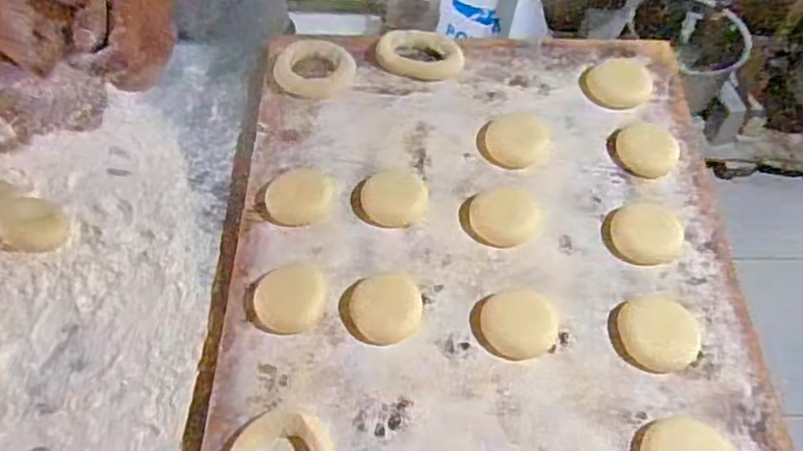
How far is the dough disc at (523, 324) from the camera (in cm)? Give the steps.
Edges: (478, 323), (559, 323)
True size ≈ 6.4 cm
Apparent size = 559 − 478 = 81 px
Focal length ≈ 660 px
Depth = focal length × true size ÷ apparent size = 660 × 6.4 ÷ 81 = 52.1 cm
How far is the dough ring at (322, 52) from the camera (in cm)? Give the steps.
Edges: (272, 68), (356, 68)
True size ≈ 8.6 cm
Apparent size = 356 − 272 = 84 px
Depth = focal length × true size ÷ apparent size = 660 × 8.6 ÷ 84 = 67.6 cm
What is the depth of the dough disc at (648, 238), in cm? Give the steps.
Edges: (602, 234), (684, 234)
True size ≈ 7.2 cm
Apparent size = 684 − 602 = 82 px
Depth = focal length × true size ÷ apparent size = 660 × 7.2 ÷ 82 = 58.0 cm
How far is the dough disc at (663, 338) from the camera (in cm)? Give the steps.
Edges: (616, 334), (702, 334)
True size ≈ 6.8 cm
Apparent size = 702 − 616 = 86 px
Depth = focal length × true size ÷ apparent size = 660 × 6.8 ÷ 86 = 52.2 cm
